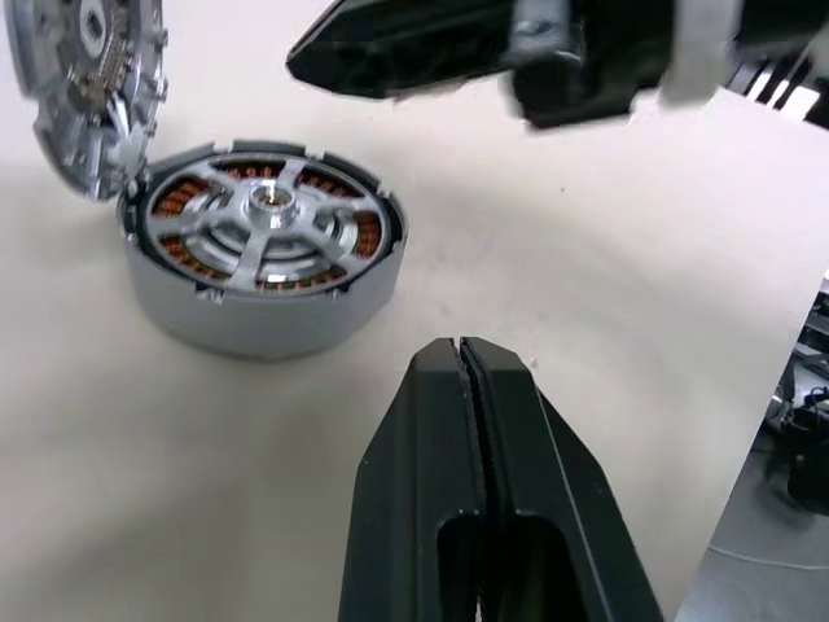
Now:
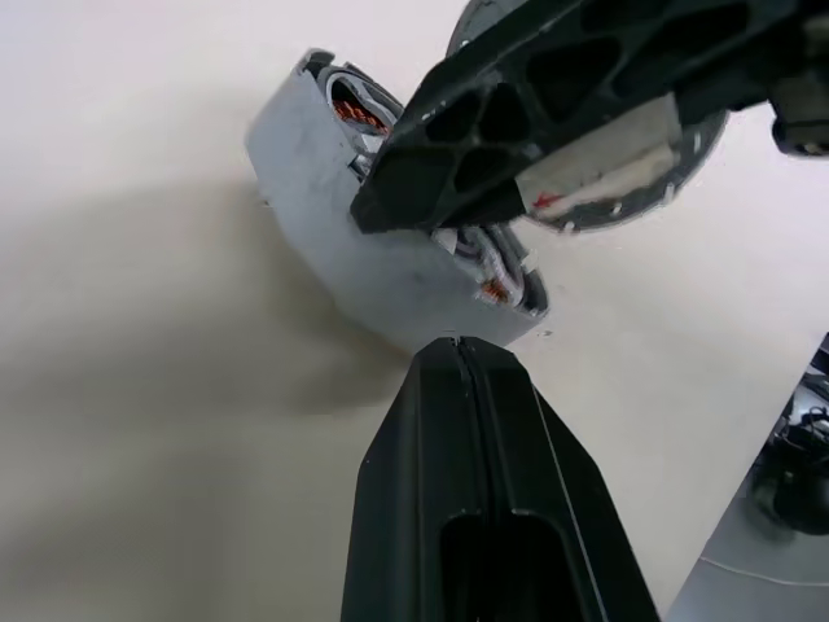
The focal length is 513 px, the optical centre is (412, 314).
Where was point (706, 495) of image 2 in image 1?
[675, 516]
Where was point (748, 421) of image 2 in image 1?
[714, 436]
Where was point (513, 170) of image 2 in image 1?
moved
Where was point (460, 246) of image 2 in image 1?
moved
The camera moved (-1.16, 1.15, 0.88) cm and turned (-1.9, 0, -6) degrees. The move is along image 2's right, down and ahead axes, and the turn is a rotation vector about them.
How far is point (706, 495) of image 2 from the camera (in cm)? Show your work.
Match in image 1: (675, 516)
Lens distortion: small
With the camera's turn undone = (675, 516) rotated by (1.9, 0, 6) degrees = (650, 523)
Parallax in x = 650 - 706 = -56 px
Pixels from centre = 650 - 412 = 238 px
Depth = (focal length * move right - pixels from centre * move ahead) / parallax = (513 * (-1.16) - 238 * 0.88) / (-56) = (-595.08 - 209.44) / (-56) = -804.52 / (-56) = 14.4 cm
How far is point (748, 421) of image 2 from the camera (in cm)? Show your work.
Match in image 1: (714, 436)
Lens distortion: small
With the camera's turn undone = (714, 436) rotated by (1.9, 0, 6) degrees = (698, 449)
Parallax in x = 698 - 748 = -50 px
Pixels from centre = 698 - 412 = 286 px
Depth = (focal length * move right - pixels from centre * move ahead) / parallax = (513 * (-1.16) - 286 * 0.88) / (-50) = (-595.08 - 251.68) / (-50) = -846.76 / (-50) = 16.9 cm
